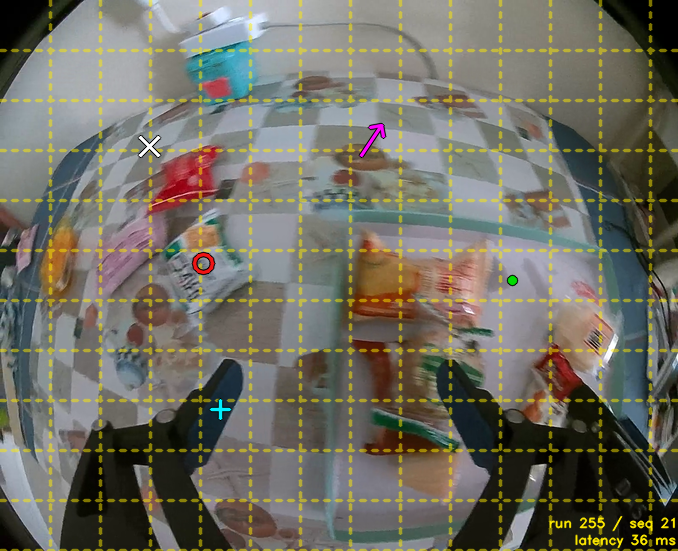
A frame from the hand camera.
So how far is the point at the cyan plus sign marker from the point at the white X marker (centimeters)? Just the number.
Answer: 38.6
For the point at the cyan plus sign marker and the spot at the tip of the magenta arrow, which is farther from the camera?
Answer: spot at the tip of the magenta arrow
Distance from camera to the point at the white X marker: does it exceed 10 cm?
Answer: Yes
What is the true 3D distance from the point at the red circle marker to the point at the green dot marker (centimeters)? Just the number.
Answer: 24.8
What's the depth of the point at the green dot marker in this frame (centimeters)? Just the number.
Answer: 18.6
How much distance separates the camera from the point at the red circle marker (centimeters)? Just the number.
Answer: 17.1
